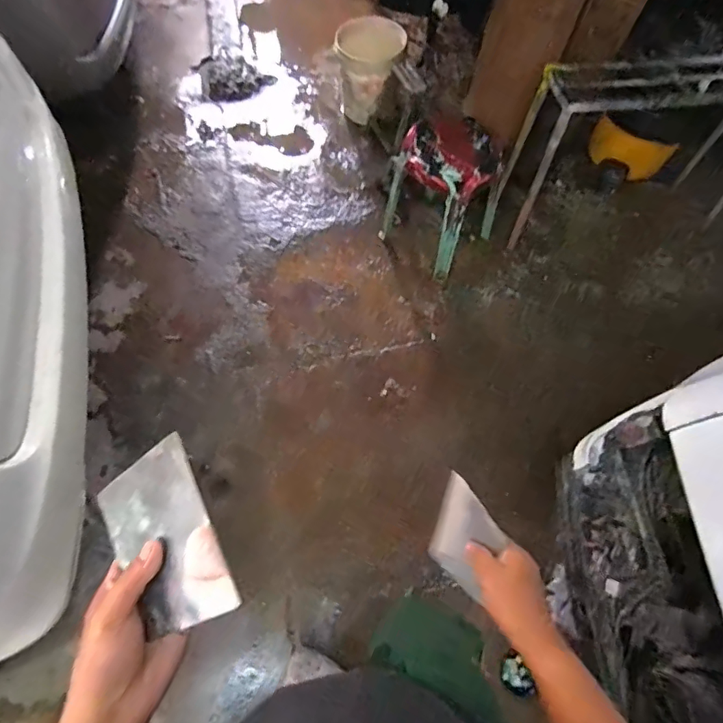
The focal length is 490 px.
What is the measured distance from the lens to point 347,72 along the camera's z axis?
80.01 inches

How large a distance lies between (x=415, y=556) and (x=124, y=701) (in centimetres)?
119.3

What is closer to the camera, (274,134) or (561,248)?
(561,248)

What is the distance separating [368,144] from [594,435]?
5.262 ft

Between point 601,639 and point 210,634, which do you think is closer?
point 601,639

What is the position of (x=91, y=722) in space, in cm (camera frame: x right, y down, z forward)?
(-19.1, 25.5, 34.5)

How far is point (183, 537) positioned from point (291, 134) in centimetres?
213.5

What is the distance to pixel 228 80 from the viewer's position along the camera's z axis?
7.548 feet

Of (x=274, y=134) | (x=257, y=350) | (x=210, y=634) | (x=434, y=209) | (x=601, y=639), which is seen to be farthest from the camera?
(x=274, y=134)

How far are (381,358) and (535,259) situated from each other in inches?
28.05

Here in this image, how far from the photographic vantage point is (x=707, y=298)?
209.8 cm

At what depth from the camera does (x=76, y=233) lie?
1.312 meters

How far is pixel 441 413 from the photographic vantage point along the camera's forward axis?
1656 mm

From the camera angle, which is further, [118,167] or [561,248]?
[118,167]

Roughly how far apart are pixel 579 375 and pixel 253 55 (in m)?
2.116

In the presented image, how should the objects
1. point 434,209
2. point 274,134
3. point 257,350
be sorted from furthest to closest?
point 274,134 > point 434,209 > point 257,350

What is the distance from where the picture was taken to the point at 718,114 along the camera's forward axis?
1815 mm

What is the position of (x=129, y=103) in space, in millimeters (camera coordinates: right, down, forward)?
(-1075, -1199, 2263)

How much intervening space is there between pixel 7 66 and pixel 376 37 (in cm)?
131.1

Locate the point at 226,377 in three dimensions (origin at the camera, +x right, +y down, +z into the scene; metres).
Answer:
(-0.462, 0.055, 1.677)

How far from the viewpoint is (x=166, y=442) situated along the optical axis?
40.7 cm

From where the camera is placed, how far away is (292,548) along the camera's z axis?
4.680ft

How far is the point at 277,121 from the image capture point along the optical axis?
2196 millimetres
